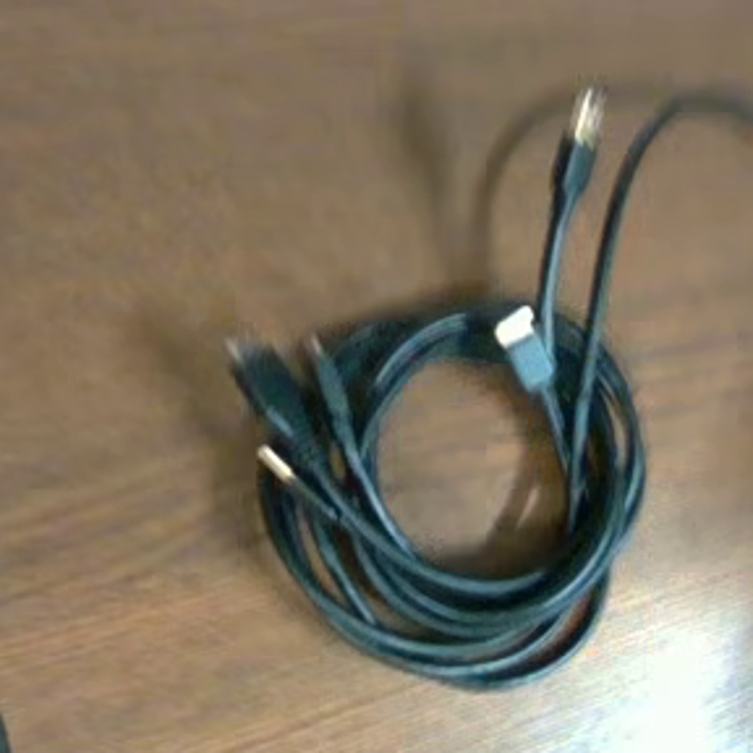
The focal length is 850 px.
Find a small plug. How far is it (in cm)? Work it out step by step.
Position in the image: (516, 328)
Opposite edges: (509, 314), (545, 387)
Span in pixels = sqrt((545 - 509)**2 + (387 - 314)**2) = 81 px
True span ~ 2.9 cm
Depth = focal length * true span / span in pixels = 850 * 2.9 / 81 = 30.4 cm
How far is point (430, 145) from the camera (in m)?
0.323
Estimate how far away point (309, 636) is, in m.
0.284
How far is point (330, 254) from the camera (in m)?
0.305
